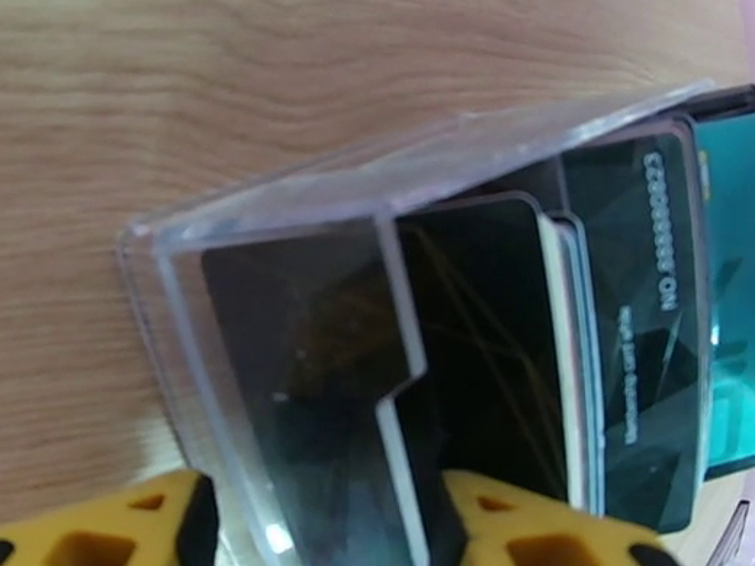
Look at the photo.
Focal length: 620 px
To set a cup down as far from the teal credit card located at (x=744, y=151) as possible, which side of the image should it go on, left or right?
left
To centre the teal credit card located at (x=744, y=151) in the shot, which way should the camera pan, left or right?
right
